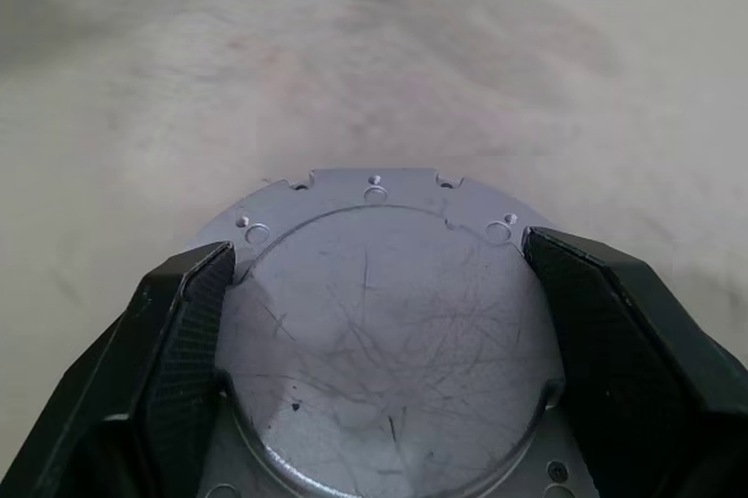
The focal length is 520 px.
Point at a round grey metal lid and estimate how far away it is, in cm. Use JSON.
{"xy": [389, 354], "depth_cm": 8.8}
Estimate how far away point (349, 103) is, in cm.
17.8
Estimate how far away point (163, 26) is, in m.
0.207
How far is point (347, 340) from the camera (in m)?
0.089
